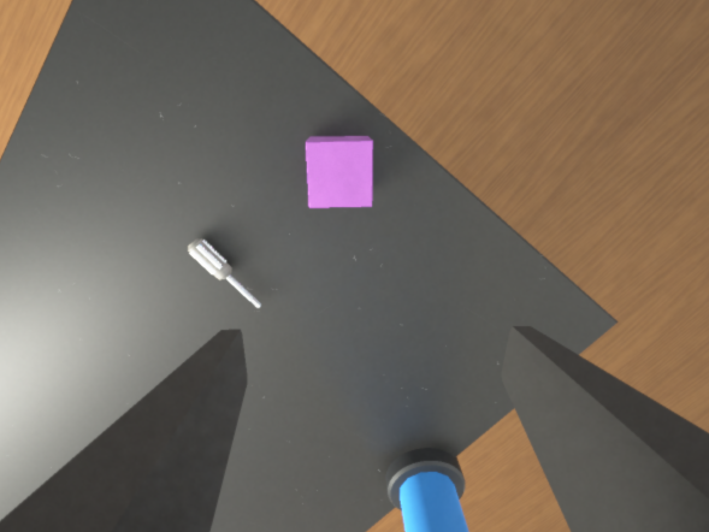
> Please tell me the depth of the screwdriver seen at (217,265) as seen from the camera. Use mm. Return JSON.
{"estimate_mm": 322}
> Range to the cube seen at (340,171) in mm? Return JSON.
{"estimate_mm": 266}
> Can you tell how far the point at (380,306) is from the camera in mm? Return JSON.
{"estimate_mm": 362}
